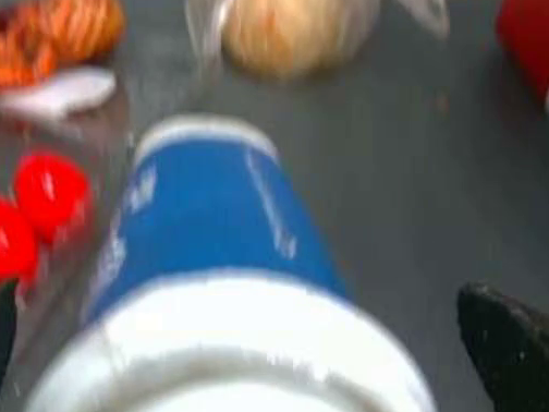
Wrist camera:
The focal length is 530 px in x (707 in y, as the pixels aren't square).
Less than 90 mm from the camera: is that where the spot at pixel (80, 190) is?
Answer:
no
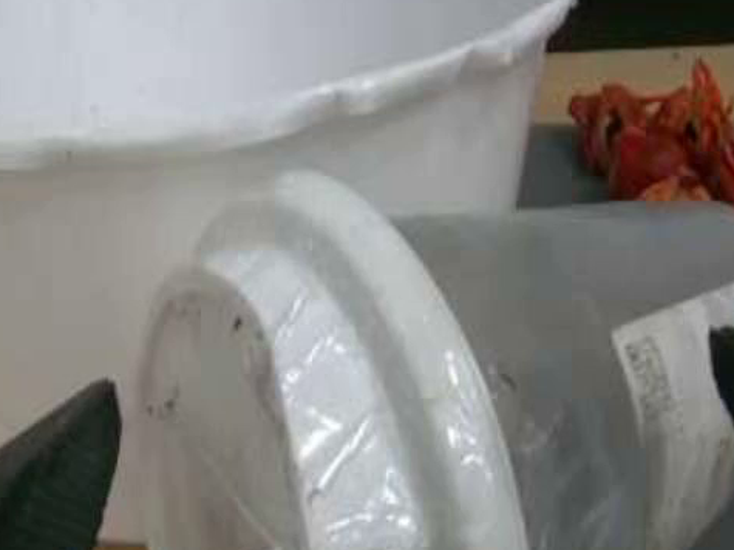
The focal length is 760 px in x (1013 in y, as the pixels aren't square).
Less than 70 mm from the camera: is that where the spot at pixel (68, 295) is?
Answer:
no
